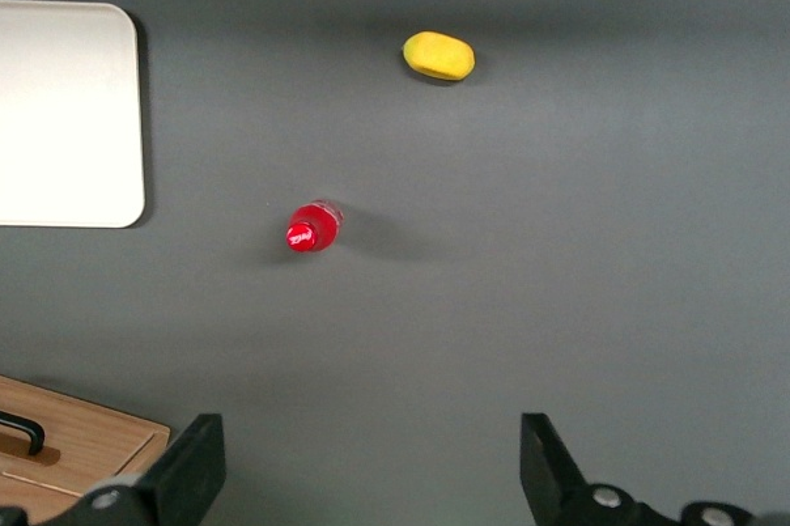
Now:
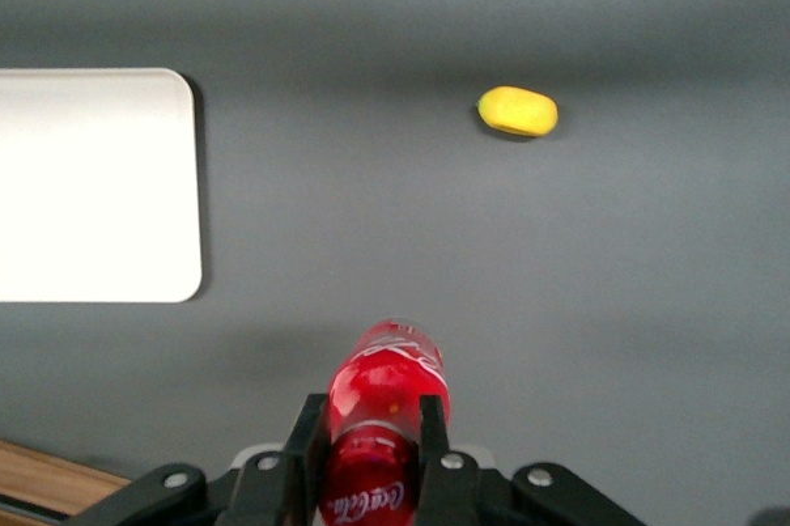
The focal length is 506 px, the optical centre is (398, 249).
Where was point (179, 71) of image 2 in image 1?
[123, 7]
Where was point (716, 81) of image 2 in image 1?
[620, 36]
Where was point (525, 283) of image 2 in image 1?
[445, 217]
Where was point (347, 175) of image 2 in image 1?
[282, 112]
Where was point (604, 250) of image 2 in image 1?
[518, 188]
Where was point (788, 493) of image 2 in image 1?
[675, 412]
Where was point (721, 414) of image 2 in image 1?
[620, 341]
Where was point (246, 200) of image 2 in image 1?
[187, 133]
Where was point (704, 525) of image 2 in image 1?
[603, 441]
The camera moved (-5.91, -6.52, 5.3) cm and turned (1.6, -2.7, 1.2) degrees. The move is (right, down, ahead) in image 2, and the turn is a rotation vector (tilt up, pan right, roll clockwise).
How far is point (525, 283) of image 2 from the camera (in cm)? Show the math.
Match in image 1: (445, 217)
Lens distortion: small
Without the rotation = (445, 217) rotated by (-1.6, 2.7, -1.2) degrees = (469, 230)
Shift in x = 469 − 525 = -56 px
Pixels from centre = 469 − 398 = 71 px
Depth = (focal length × move right − pixels from centre × move ahead) ÷ shift = (506 × (-5.91) − 71 × 5.3) ÷ (-56) = (-2990.46 − 376.3) ÷ (-56) = -3366.76 ÷ (-56) = 60.1 cm
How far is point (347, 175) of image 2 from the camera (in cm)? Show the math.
Match in image 1: (282, 112)
Lens distortion: small
Without the rotation = (282, 112) rotated by (-1.6, 2.7, -1.2) degrees = (305, 130)
Shift in y = 130 − 175 = -45 px
Pixels from centre = 130 − 249 = -119 px
Depth = (focal length × move down − pixels from centre × move ahead) ÷ shift = (506 × (-6.52) − (-119) × 5.3) ÷ (-45) = (-3299.12 − (-630.7)) ÷ (-45) = -2668.42 ÷ (-45) = 59.3 cm
